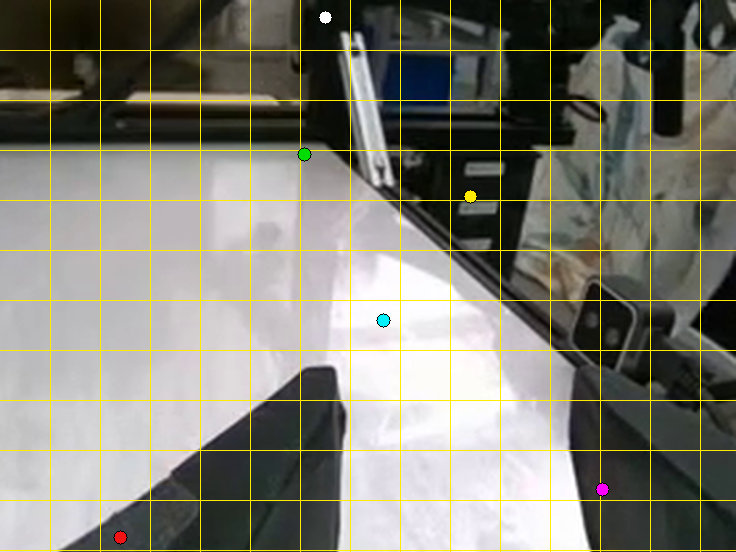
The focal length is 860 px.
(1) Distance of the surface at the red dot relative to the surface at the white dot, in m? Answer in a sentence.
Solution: Measured in 3D, the distance from the surface at the white dot to the surface at the red dot is 0.755 m.
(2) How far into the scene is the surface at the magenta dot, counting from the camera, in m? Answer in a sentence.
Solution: In camera coordinates, the surface at the magenta dot has a depth of 0.094 m.
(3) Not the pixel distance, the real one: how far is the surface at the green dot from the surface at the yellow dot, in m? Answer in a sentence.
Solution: distance from the surface at the green dot to the surface at the yellow dot is roughly 0.279 m
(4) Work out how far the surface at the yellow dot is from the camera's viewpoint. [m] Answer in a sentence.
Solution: From the lens, the surface at the yellow dot is about 1.003 m away.
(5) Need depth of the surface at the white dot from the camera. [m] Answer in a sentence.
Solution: The surface at the white dot lies at roughly 0.776 m from the camera.
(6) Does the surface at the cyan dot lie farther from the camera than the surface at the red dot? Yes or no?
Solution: Yes
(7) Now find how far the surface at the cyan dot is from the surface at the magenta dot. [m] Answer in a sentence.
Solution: The 3D distance between the surface at the magenta dot and the surface at the cyan dot comes to 0.409 m.
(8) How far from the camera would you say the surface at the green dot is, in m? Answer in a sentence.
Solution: In camera coordinates, the surface at the green dot has a depth of 0.790 m.
